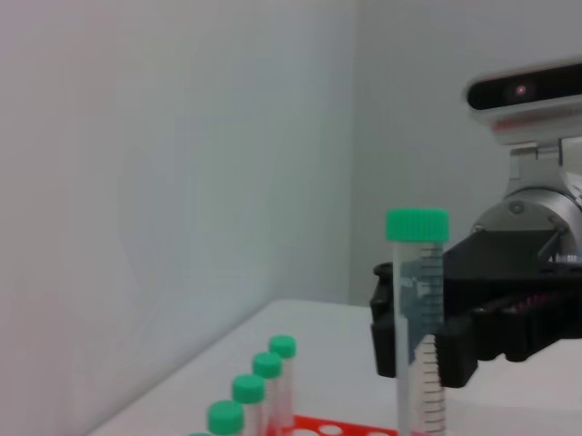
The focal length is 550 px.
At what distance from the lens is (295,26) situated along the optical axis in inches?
33.76

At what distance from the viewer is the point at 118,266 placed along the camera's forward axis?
52.1 cm

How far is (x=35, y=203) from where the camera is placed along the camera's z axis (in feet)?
1.42

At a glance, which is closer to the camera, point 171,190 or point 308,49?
point 171,190

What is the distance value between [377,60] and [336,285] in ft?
1.52

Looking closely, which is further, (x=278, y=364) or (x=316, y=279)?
(x=316, y=279)

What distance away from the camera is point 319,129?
38.54 inches

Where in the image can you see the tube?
(417, 310)

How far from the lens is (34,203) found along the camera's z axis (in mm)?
430

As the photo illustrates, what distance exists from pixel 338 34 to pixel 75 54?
0.68 meters

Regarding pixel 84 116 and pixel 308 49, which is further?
pixel 308 49

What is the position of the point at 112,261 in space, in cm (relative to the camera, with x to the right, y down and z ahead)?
(-15.9, 3.8, 51.3)

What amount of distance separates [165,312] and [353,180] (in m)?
0.67

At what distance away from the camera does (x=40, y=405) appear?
44.8 cm

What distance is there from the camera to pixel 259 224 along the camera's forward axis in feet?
2.57

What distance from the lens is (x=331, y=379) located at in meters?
0.59

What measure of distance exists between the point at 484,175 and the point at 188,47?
708 mm

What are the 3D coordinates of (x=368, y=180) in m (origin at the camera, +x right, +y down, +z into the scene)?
(0.176, -0.084, 1.162)
